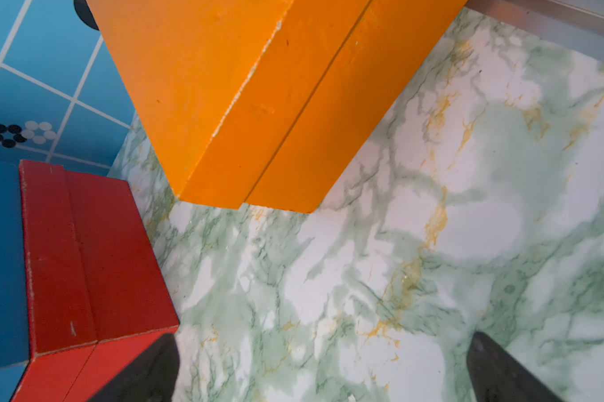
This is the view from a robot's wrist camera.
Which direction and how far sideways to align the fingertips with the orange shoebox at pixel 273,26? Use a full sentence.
The lateral offset of the orange shoebox at pixel 273,26 from the gripper fingertips is 2.0 cm left.
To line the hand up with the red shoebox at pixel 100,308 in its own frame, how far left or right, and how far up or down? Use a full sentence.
The sideways and vertical offset from the gripper's axis to the red shoebox at pixel 100,308 is 20.0 cm left and 13.5 cm down.
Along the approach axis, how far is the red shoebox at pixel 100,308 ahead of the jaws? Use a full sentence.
The along-axis distance from the fingertips to the red shoebox at pixel 100,308 works out to 13.3 cm.
